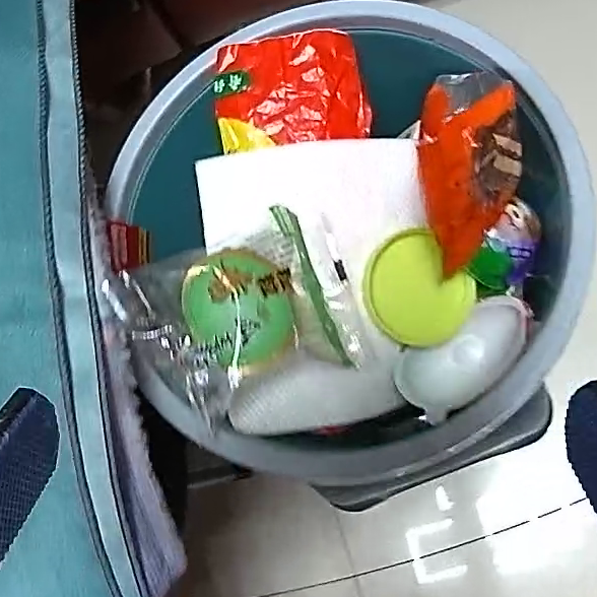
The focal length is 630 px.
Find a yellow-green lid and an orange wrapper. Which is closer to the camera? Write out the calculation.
Yellow-green lid: pixel (417, 291), depth ≈ 29.1 cm
Orange wrapper: pixel (464, 164), depth ≈ 24.3 cm
Depths: 24.3 < 29.1
Closer: orange wrapper
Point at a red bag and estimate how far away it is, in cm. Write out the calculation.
Position in the image: (296, 82)
Endpoints: (214, 96), (363, 81)
Apparent size = √((363 − 214)² + (96 − 81)²) = 150 px
Actual size ≈ 7.5 cm
Depth = focal length × actual size ÷ apparent size = 630 × 7.5 ÷ 150 = 31.5 cm
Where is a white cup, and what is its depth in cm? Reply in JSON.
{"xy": [459, 366], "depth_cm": 27.8}
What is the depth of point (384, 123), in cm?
35.4
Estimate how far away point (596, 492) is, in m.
0.090
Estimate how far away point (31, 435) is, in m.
0.098
